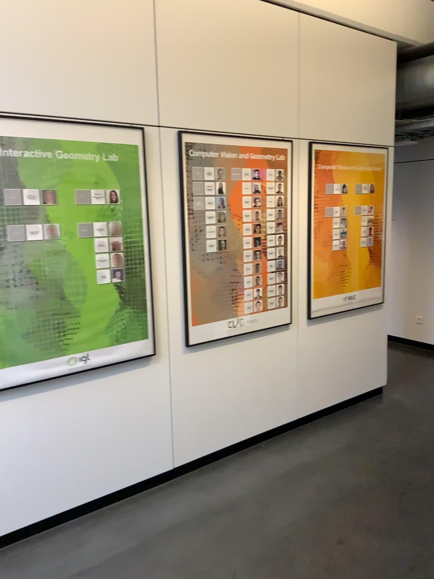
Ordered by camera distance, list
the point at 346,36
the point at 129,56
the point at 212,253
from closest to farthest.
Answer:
the point at 129,56
the point at 212,253
the point at 346,36

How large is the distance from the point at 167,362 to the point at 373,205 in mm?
2158

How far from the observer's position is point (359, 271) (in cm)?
396

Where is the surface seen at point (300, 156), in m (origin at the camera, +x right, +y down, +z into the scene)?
(0.60, -0.90, 3.42)

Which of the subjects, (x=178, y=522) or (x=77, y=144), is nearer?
(x=77, y=144)

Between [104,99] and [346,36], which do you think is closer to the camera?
[104,99]

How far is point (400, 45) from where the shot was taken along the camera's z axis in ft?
13.5

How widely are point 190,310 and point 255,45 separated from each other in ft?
5.72

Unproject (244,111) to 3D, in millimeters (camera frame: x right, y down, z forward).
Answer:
(179, -1099, 3076)

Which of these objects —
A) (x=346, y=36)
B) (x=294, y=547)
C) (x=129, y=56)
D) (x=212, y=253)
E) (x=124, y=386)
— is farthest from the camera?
(x=346, y=36)

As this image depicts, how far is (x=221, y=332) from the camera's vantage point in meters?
3.15

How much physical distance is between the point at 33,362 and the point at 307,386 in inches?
84.1

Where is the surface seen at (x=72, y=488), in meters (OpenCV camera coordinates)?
(-0.79, 1.13, 2.65)

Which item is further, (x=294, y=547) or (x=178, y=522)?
(x=178, y=522)

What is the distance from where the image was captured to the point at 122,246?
8.65 feet

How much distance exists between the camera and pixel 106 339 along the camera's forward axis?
2.65 meters

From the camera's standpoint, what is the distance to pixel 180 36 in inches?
109

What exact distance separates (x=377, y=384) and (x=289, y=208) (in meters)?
1.91

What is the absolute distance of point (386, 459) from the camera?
10.5 feet

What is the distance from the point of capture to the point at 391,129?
401 cm

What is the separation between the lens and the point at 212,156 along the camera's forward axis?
2949 millimetres

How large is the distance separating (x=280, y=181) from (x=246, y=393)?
1.49 metres

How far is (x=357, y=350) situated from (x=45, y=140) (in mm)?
2949
